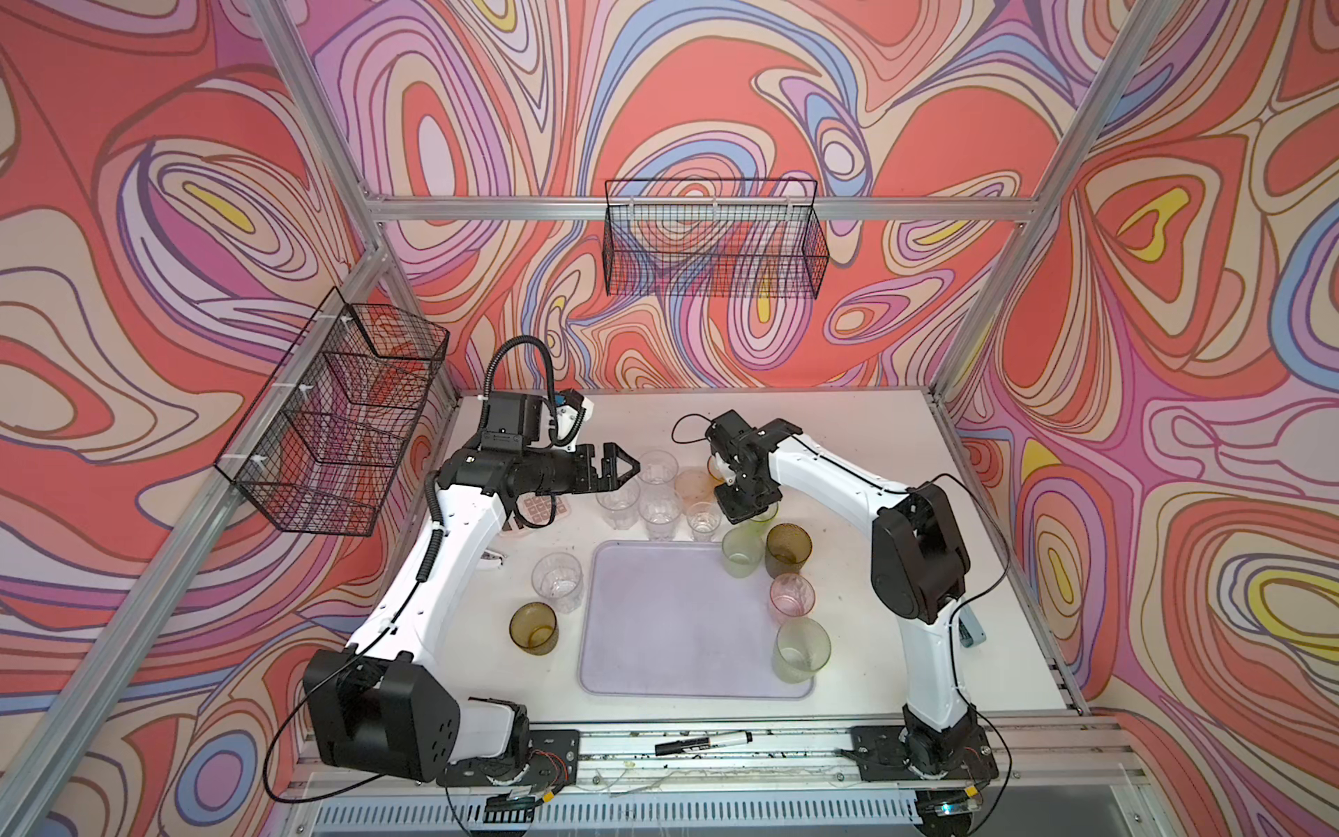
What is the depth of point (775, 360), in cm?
121.7
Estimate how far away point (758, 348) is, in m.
1.190
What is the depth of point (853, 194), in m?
0.926
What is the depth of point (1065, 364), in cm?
87.2
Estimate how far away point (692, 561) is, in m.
0.951
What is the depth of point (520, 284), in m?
1.051
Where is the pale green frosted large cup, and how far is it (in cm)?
(802, 646), 83.7 cm
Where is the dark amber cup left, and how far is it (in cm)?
(534, 628), 85.7 cm
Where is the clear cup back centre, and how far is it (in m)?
(657, 468), 1.048 m
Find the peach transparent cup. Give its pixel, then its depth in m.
(692, 485), 1.006 m
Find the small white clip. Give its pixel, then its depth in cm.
(492, 561), 93.6 cm
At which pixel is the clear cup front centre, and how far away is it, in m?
(660, 507), 1.005 m
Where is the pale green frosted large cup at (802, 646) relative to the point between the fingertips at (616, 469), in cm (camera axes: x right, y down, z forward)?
29.9, 29.3, 5.2
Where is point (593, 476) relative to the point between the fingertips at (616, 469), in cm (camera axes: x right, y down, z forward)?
-2.0, 0.3, -9.9
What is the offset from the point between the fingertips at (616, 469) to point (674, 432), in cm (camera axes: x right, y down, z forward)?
8.9, -5.9, 3.4
